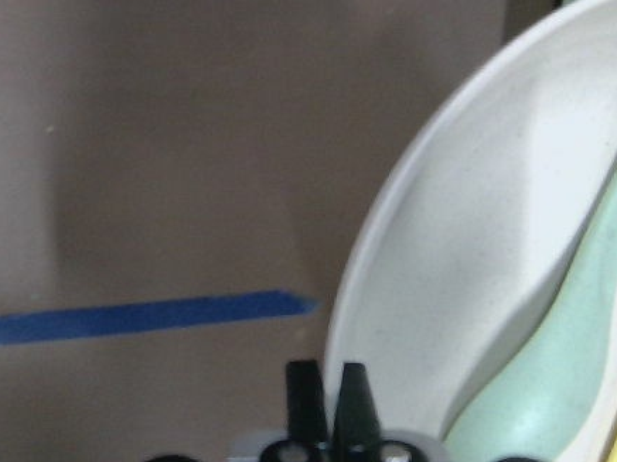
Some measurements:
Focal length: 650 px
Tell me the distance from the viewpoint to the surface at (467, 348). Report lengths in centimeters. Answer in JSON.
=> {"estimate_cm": 18.1}
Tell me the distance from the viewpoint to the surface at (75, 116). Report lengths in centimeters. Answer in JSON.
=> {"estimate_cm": 19.2}
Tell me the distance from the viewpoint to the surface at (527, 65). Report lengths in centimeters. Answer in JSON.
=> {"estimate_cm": 16.6}
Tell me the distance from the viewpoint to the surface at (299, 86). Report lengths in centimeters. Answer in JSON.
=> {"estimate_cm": 22.0}
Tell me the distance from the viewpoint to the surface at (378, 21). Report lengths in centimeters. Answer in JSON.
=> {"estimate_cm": 22.6}
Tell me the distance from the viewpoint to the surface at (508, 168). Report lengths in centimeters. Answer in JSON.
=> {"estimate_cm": 17.5}
